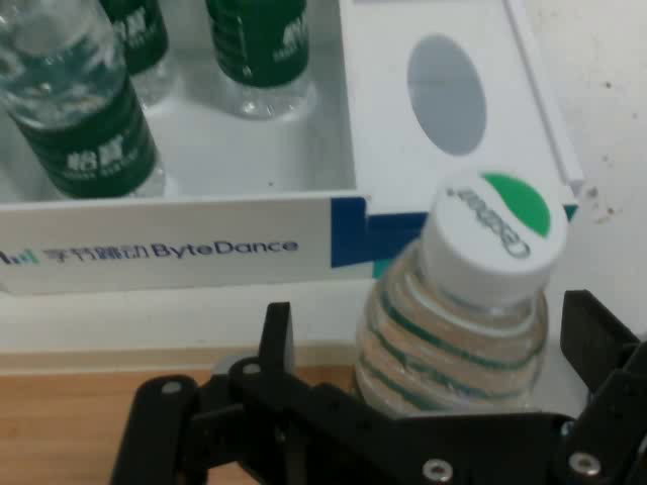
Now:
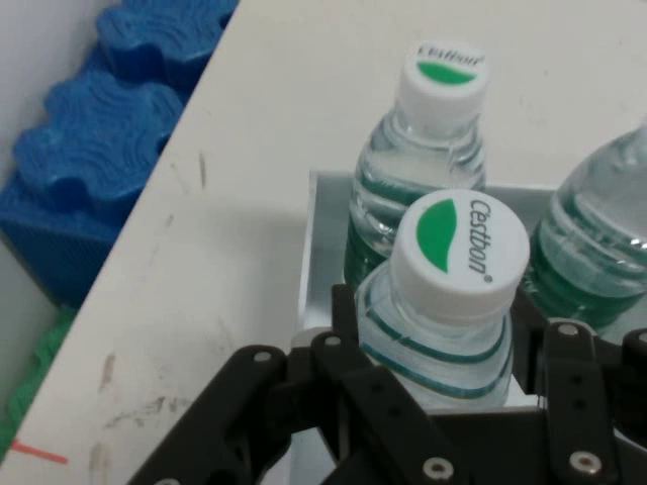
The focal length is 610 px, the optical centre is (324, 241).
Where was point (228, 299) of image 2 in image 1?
out of view
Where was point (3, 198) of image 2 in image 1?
out of view
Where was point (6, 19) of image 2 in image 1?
out of view
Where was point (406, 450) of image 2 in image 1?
on the gripper
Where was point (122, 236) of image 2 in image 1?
out of view
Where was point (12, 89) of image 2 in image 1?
out of view
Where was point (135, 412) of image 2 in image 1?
out of view
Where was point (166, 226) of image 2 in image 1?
out of view
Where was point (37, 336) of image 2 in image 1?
out of view
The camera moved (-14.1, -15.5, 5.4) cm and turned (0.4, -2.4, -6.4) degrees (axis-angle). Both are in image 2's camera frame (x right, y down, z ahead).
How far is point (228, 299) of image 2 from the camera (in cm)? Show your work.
Same point in image 1: out of view, so can't triangulate
Estimated depth ≈ 38.3 cm
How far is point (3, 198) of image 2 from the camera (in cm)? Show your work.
Same point in image 1: out of view, so can't triangulate
Estimated depth ≈ 50.0 cm
